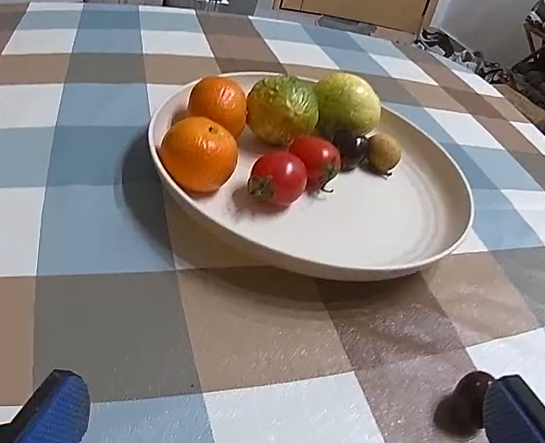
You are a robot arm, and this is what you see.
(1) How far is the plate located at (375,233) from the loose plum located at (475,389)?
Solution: Around 115 mm.
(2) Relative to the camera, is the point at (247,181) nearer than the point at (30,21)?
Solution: Yes.
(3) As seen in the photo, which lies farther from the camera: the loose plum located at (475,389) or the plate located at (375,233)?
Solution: The plate.
